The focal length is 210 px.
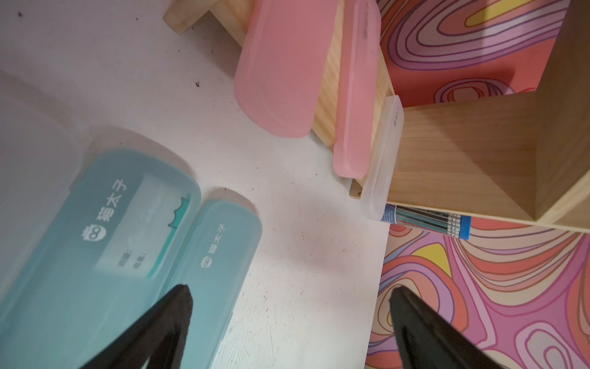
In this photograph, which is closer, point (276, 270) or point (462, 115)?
point (276, 270)

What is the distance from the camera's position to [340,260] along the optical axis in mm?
432

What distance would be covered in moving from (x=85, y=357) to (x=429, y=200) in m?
0.430

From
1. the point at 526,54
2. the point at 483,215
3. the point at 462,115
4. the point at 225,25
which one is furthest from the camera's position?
the point at 526,54

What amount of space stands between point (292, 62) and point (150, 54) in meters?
0.109

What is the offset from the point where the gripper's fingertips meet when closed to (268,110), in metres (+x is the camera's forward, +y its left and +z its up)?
(0.052, 0.020, 0.098)

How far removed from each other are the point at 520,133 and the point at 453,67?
22.0 cm

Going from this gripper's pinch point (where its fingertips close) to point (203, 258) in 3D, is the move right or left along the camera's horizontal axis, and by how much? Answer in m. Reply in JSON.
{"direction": "left", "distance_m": 0.084}

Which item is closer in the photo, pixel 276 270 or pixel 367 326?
pixel 276 270

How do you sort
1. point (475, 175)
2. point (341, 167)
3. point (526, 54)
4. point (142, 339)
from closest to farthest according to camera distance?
point (142, 339) → point (341, 167) → point (475, 175) → point (526, 54)

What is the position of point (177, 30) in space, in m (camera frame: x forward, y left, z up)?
(0.166, 0.096, 0.114)

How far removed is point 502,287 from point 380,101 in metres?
0.593

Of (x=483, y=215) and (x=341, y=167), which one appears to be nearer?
(x=341, y=167)

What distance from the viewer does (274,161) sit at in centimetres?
26.7

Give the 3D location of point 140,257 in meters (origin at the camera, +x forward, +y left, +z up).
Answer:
(0.150, 0.113, -0.052)

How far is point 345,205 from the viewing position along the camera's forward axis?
430mm

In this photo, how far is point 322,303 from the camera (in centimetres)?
38.6

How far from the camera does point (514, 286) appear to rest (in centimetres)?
53.8

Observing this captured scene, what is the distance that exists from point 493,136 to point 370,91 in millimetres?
228

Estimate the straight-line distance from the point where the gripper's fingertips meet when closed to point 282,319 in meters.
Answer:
0.249

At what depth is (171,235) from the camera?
165mm

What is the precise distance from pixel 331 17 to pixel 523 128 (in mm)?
340

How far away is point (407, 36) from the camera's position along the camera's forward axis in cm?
42.6

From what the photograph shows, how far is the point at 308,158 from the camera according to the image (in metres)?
0.322

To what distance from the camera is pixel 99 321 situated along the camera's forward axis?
13.7cm

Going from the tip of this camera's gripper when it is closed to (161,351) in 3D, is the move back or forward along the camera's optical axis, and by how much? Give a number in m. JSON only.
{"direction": "back", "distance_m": 0.021}

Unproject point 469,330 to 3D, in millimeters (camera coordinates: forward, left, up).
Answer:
(556, -468, -376)
